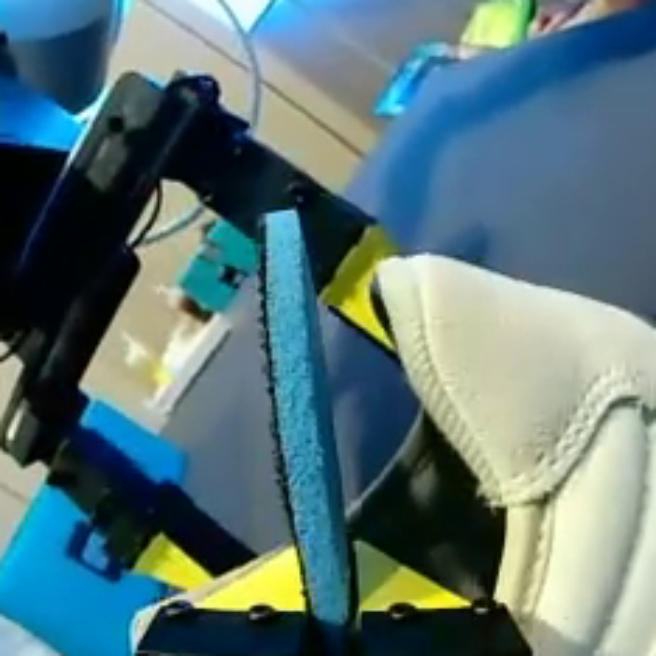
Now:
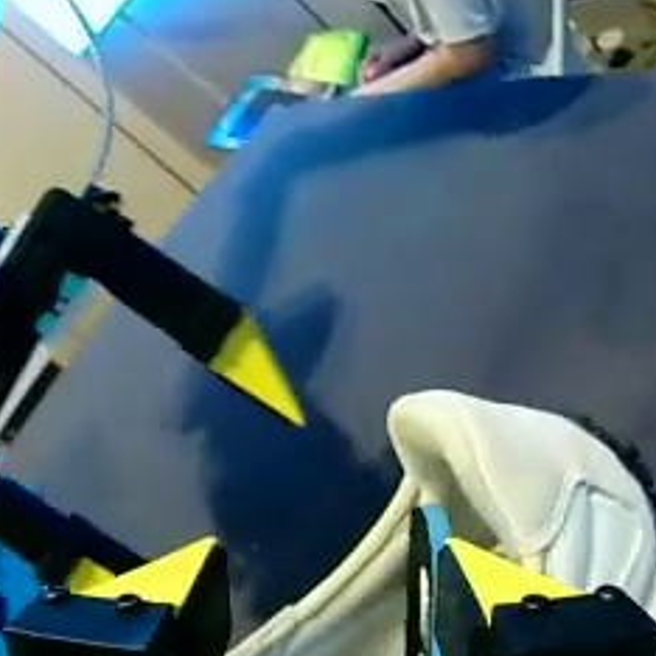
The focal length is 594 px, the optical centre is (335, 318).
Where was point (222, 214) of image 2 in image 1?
[384, 170]
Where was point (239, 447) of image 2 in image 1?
[366, 400]
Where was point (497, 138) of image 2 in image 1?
[637, 63]
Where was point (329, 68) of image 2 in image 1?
[499, 34]
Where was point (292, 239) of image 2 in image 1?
[440, 190]
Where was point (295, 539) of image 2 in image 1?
hidden
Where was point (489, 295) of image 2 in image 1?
[623, 224]
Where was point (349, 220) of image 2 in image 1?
[493, 164]
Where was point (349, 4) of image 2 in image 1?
out of view
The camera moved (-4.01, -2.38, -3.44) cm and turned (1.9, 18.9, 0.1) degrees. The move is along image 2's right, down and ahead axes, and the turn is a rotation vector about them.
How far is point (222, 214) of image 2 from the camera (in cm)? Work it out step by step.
Match in image 1: (384, 170)
Lens distortion: small
Without the rotation = (384, 170) rotated by (-1.9, -18.9, -0.1) degrees = (185, 187)
Shift in x = 185 - 222 = -37 px
Pixels from centre = 185 - 335 = -150 px
Depth = (focal length * move right - pixels from centre * move ahead) / shift = (594 * (-4.01) - (-150) * (-3.44)) / (-37) = (-2381.94 - 516) / (-37) = -2897.94 / (-37) = 78.3 cm
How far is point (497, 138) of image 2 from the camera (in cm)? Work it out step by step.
Match in image 1: (637, 63)
Lens distortion: too large to triangulate
Depth by eye: about 42.0 cm
